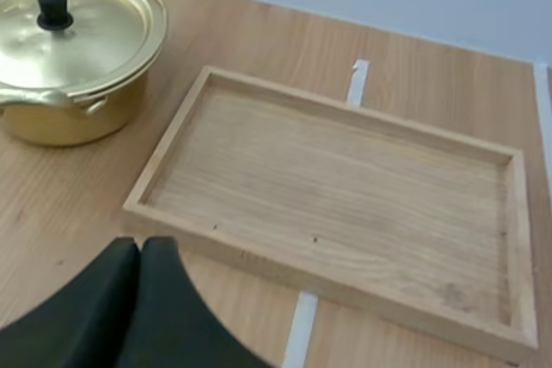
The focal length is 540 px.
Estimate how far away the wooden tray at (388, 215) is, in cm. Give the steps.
True size ~ 26.4 cm
Opposite edges: (163, 135), (529, 261)
Size in the image = sqrt((529 - 163)**2 + (261 - 135)**2) = 387 px
Distance from the camera = focal length * true size / size in the image = 540 * 26.4 / 387 = 36.8 cm
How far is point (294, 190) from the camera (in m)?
0.403
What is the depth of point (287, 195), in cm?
39.8
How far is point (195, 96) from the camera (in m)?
0.448
